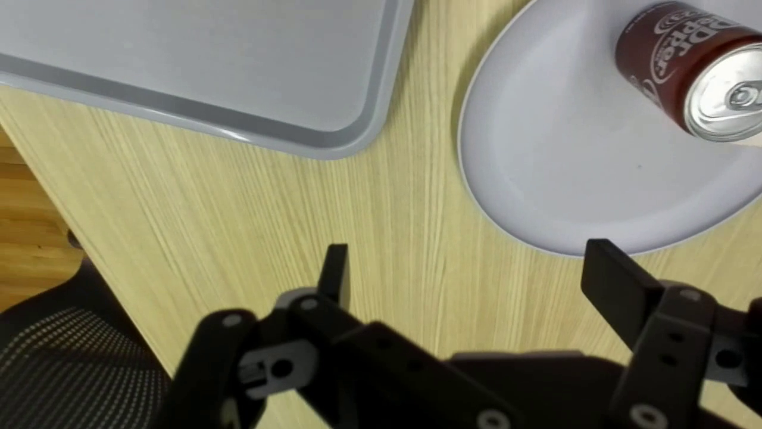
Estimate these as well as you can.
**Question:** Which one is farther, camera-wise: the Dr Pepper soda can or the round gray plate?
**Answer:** The round gray plate

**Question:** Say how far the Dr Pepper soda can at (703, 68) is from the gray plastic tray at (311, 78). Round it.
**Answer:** Approx. 10 inches

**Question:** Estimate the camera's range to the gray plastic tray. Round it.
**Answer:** Approx. 14 inches

